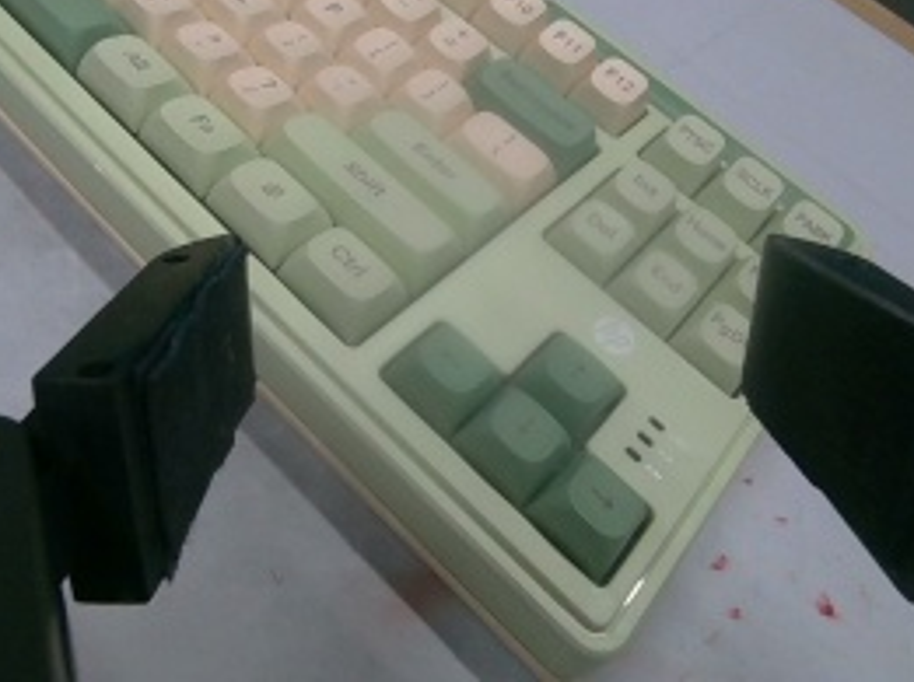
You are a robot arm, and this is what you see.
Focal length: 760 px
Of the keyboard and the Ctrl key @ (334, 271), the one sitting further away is the keyboard.
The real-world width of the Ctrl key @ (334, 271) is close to 2.2 centimetres.
